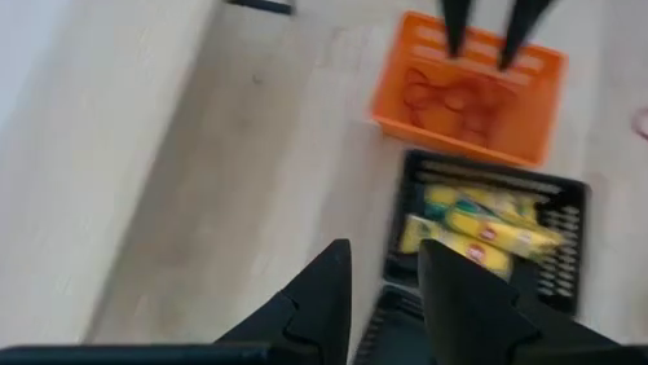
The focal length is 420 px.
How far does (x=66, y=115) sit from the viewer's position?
11.07 inches

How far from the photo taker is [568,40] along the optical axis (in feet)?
1.387

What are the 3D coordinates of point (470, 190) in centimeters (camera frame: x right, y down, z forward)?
(13.1, 0.8, 36.9)

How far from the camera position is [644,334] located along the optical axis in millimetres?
349

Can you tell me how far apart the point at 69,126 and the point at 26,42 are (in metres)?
0.079

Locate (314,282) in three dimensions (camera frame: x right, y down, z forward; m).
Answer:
(-0.002, 0.019, 0.079)

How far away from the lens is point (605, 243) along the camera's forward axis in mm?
370

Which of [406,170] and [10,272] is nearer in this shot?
[10,272]

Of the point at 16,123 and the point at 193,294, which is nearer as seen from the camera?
the point at 16,123

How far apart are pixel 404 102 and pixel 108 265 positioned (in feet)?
0.972

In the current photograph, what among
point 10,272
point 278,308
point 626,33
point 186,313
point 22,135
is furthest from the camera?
point 626,33

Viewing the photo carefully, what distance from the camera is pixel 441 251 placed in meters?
0.095

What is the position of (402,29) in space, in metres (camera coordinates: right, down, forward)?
(0.073, -0.141, 0.380)

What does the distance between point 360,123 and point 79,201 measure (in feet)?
0.829

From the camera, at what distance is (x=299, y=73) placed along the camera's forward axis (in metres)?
0.439

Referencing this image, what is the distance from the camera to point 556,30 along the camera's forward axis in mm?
427

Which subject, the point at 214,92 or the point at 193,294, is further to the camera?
the point at 214,92

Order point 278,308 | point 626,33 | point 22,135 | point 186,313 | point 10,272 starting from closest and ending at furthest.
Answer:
point 278,308
point 10,272
point 22,135
point 186,313
point 626,33

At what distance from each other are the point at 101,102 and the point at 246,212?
0.544 ft

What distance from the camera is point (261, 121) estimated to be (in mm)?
429

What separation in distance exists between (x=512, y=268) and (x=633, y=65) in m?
0.252

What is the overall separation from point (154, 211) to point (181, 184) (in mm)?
36

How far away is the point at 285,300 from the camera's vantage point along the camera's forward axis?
7.2 centimetres
